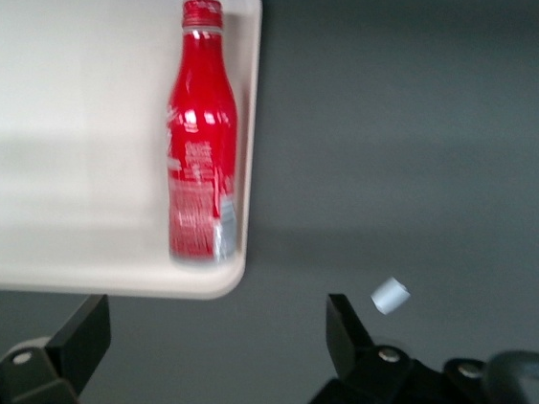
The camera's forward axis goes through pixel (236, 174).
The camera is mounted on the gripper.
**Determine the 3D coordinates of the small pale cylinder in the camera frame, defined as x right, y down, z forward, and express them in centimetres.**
(14.2, 11.3, 33.9)

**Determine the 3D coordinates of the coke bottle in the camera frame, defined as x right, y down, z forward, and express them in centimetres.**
(-2.5, -2.7, 25.7)

